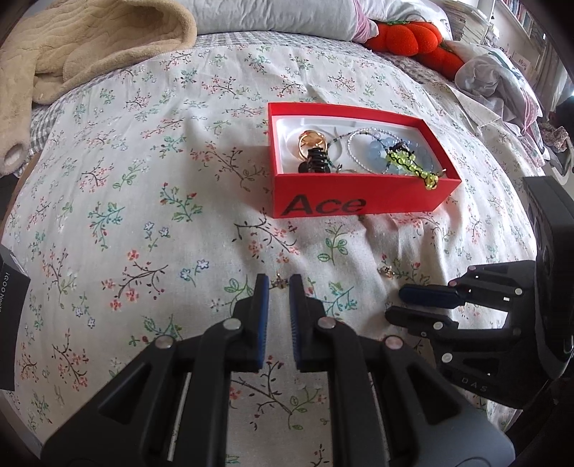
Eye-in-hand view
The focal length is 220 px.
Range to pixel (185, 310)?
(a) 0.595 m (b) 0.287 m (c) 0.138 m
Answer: c
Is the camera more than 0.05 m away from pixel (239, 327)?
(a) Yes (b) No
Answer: a
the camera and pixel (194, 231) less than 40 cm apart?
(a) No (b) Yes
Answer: b
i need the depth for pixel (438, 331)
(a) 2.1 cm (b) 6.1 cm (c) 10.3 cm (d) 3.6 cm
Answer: c
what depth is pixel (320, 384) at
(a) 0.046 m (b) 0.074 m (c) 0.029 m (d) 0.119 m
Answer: d
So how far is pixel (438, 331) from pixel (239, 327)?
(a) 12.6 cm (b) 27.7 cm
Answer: a
